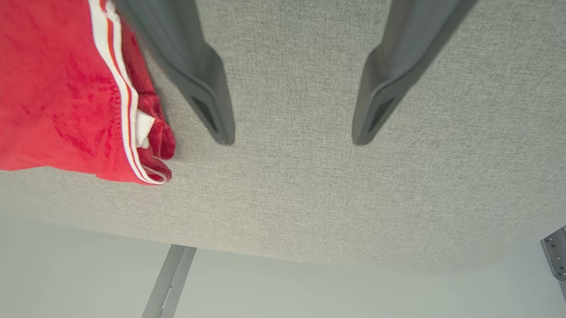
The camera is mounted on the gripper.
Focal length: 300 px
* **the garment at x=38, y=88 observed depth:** 211 millimetres.
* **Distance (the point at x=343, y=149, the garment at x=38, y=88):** 227 millimetres.
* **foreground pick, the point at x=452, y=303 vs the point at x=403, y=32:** The point at x=403, y=32.
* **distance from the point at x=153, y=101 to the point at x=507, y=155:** 275 millimetres.
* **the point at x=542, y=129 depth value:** 194 millimetres.
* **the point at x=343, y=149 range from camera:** 239 millimetres.
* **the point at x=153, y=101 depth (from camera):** 221 millimetres.
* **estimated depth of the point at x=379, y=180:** 261 millimetres.
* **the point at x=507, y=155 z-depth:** 217 millimetres.
